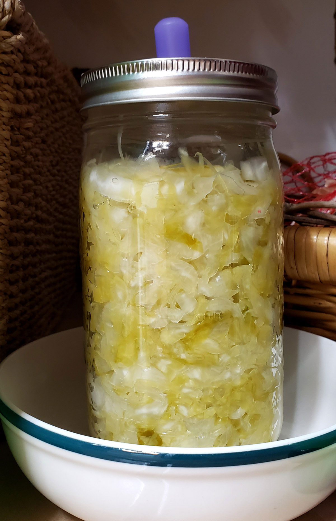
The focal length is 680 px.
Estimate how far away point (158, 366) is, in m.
0.317
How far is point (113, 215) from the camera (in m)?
0.317
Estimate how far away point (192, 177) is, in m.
0.308
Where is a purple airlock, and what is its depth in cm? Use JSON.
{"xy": [172, 38], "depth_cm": 31.8}
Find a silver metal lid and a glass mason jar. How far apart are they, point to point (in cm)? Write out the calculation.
Silver metal lid: at (180, 81), depth ~ 29.7 cm
Glass mason jar: at (181, 257), depth ~ 30.9 cm
Offset in the image plane ~ 7.7 cm
Depth offset = 30.9 - 29.7 = 1.2 cm
Straight-line distance = sqrt(offset in the image plane**2 + depth offset**2) = sqrt(7.7**2 + 1.2**2) = 7.8 cm
